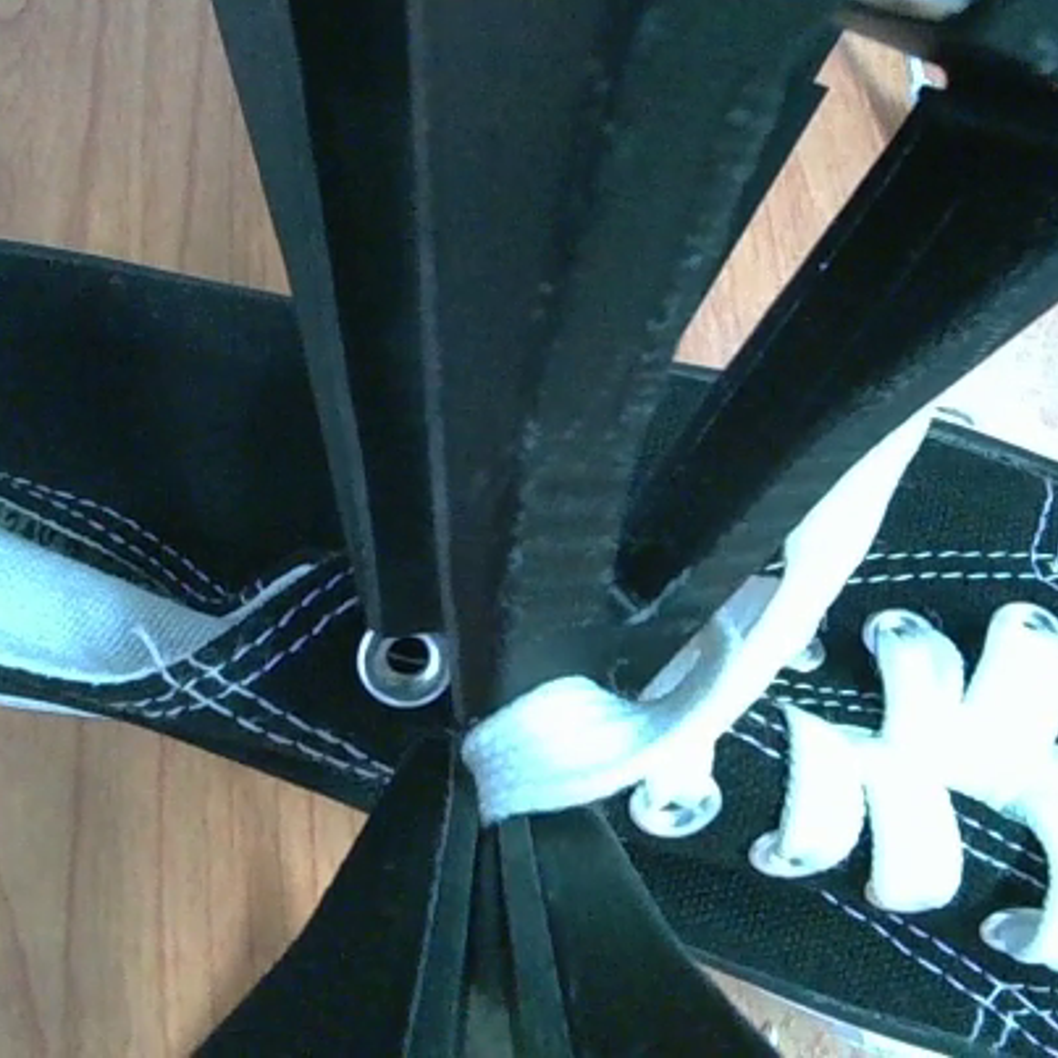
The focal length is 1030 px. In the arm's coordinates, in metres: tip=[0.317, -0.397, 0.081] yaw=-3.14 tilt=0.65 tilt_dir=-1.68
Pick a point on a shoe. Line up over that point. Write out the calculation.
Shoe: pixel (22, 473)
Going straight down, the gripper lands at: (488, 803)
Offset right in the picture ≈ -0.055 m
Offset up in the picture ≈ 0.035 m
Picture right, in the arm's axes = (cos(yaw), sin(yaw)) = (cos(-3.14), sin(-3.14)) = (-1.000, -0.002)
Picture up, in the arm's axes = (-sin(yaw), cos(yaw)) = (0.002, -1.000)
Move = offset right × picture right + offset up × picture up = -0.055 × (-1.000, -0.002) + 0.035 × (0.002, -1.000) = (0.055, -0.035) m
New position = tip + move = (0.317, -0.397) + (0.055, -0.035) = (0.372, -0.432) m
Length of the move = √(0.055² + (-0.035)²) = 0.065 m
Lined up already (within 0.02 m)? 0.065 ≥ 0.02, so no
